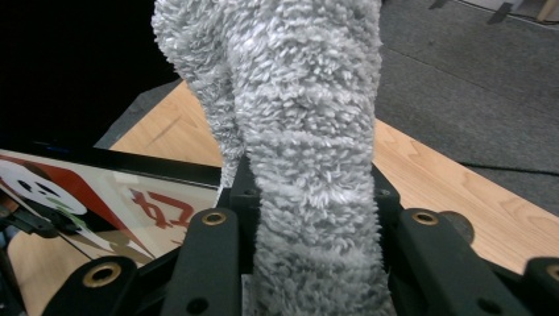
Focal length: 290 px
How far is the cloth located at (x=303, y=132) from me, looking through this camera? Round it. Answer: Around 0.07 m.
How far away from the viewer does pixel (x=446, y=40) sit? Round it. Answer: Around 1.26 m.
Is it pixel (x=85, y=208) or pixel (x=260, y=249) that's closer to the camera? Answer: Pixel (x=260, y=249).
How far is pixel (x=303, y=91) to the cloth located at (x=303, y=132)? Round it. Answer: Around 0.01 m.
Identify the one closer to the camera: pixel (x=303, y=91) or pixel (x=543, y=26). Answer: Pixel (x=303, y=91).
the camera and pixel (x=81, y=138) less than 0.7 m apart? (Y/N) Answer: N.
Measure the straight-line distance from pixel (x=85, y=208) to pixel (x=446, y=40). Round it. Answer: Around 1.48 m.
